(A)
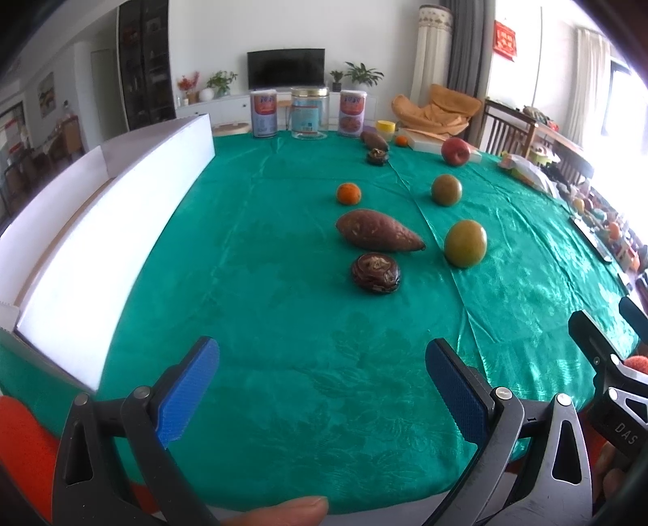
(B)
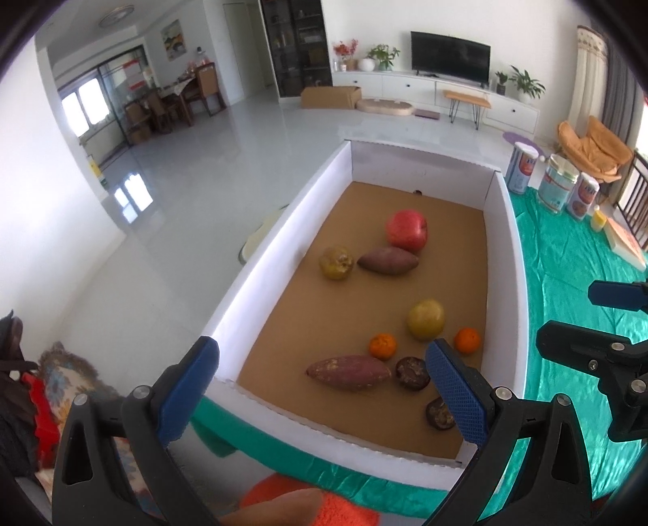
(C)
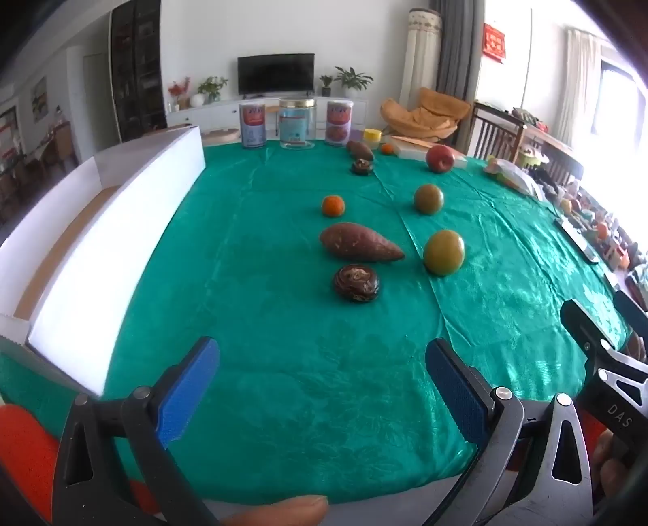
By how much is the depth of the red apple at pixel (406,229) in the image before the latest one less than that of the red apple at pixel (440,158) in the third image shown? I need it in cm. 13.5
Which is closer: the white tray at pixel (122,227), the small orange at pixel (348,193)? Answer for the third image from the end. white tray
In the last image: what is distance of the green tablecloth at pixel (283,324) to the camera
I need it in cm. 21.7
